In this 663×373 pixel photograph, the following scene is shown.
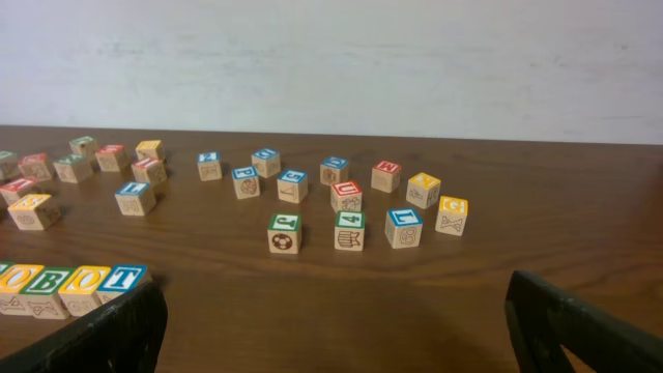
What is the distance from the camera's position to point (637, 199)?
0.444 meters

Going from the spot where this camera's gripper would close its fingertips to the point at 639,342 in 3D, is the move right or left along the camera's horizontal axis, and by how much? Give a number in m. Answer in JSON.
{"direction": "right", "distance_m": 0.054}

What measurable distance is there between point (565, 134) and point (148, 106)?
770 mm

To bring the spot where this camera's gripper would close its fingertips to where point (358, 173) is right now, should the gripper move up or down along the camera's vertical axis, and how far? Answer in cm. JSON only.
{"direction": "up", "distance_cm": 5.2}

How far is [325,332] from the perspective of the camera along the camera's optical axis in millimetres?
275

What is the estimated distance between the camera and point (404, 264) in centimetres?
34.1

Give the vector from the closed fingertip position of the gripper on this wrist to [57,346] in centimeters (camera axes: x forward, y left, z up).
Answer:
(-3.1, 5.1, 0.4)

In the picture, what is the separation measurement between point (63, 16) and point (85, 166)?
278mm

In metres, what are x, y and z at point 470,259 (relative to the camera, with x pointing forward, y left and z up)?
(0.347, -0.147, -0.077)

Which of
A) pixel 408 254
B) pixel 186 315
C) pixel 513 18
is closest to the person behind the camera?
pixel 186 315

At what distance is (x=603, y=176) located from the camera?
0.499m

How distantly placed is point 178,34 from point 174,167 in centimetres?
22.8

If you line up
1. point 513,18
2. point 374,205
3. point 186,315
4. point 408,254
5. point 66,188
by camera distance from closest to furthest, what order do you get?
1. point 186,315
2. point 408,254
3. point 374,205
4. point 66,188
5. point 513,18

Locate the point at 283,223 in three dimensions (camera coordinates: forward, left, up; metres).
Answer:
(0.349, 0.047, -0.040)

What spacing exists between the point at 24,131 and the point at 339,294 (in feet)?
2.340

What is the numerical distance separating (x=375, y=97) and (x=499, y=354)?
443mm

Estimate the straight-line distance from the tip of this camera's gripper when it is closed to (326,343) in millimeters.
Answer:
194

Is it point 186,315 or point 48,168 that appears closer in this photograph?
point 186,315

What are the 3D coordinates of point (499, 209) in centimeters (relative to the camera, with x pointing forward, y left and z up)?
(42.4, -21.7, -3.1)

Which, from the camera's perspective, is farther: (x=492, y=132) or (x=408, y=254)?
(x=492, y=132)

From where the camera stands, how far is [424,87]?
1.900 feet

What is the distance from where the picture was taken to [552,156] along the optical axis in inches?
21.81

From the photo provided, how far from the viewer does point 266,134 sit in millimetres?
630

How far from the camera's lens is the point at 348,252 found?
14.05 inches

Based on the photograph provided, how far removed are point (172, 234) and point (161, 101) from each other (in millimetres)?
345

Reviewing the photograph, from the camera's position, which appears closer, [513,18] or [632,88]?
[513,18]

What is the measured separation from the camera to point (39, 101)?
63.3cm
